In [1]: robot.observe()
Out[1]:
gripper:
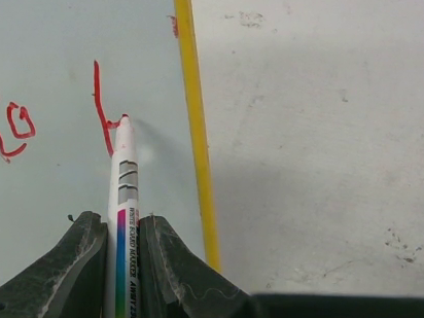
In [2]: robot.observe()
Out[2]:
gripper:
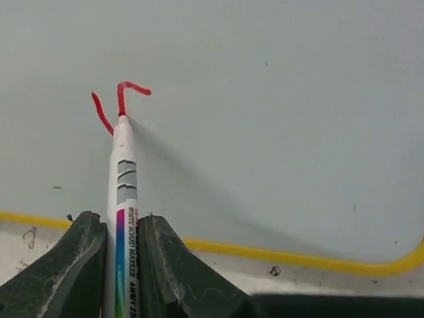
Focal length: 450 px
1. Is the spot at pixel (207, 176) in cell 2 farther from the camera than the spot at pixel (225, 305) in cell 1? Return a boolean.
true
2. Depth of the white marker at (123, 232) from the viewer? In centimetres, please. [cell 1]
~12.8 cm
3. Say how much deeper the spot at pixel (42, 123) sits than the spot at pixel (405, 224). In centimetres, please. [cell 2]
~3.2 cm
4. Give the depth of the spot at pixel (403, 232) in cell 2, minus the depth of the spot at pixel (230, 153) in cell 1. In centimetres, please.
-17.8 cm
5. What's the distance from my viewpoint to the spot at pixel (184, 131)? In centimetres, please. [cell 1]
~20.5 cm
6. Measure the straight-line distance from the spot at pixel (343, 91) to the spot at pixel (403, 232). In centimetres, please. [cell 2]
~6.1 cm
